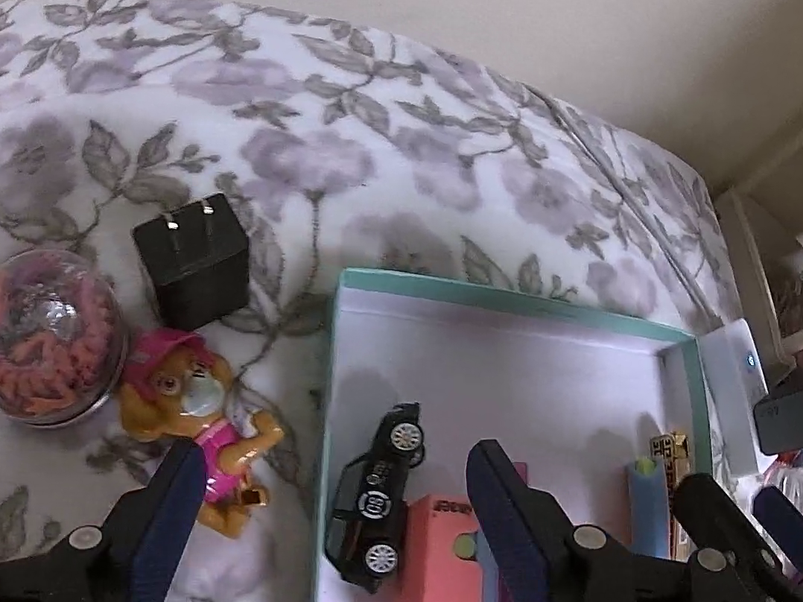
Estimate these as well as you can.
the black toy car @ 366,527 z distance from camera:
15 centimetres
